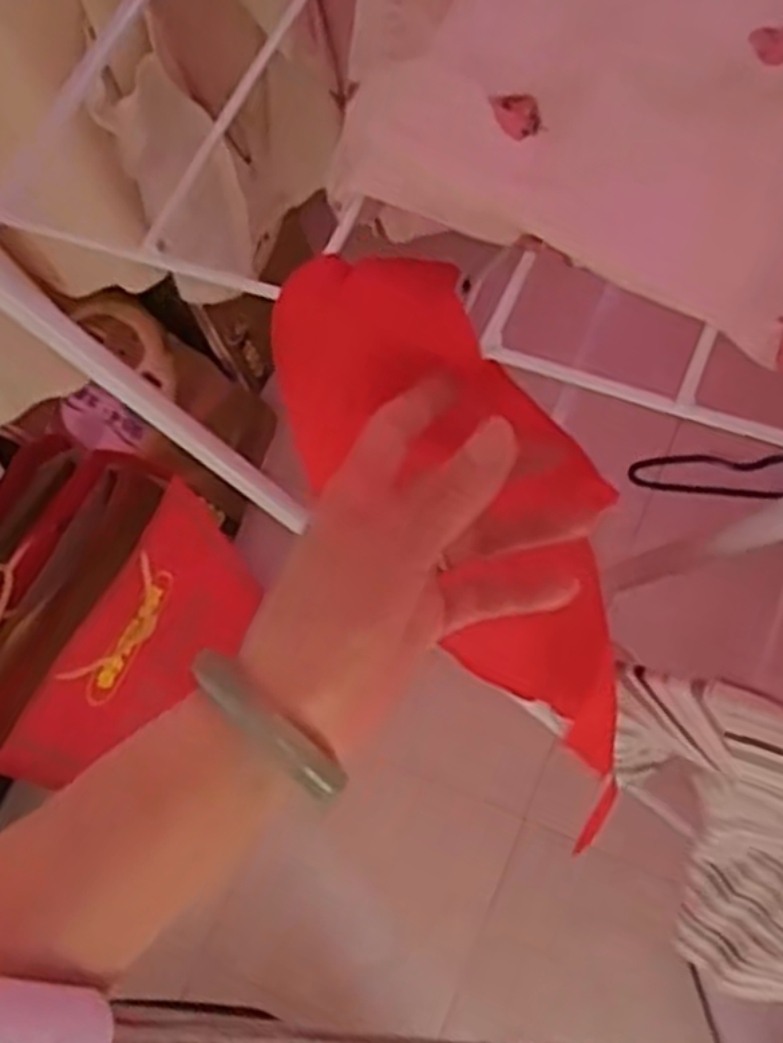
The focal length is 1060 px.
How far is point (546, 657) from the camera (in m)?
0.423
